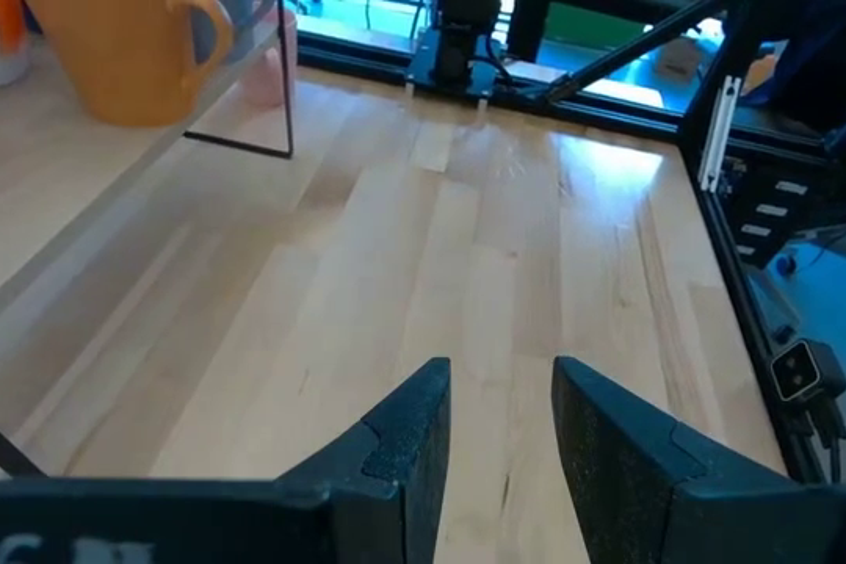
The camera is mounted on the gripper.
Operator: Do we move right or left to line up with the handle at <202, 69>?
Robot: left
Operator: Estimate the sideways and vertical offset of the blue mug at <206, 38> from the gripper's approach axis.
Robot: left by 0.180 m, up by 0.099 m
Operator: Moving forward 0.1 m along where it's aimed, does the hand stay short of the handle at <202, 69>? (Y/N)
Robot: Y
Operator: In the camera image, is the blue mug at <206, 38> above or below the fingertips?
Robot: above
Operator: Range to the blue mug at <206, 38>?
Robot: 0.344 m
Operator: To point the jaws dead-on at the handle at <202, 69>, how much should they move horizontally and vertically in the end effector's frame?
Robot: left by 0.182 m, up by 0.078 m
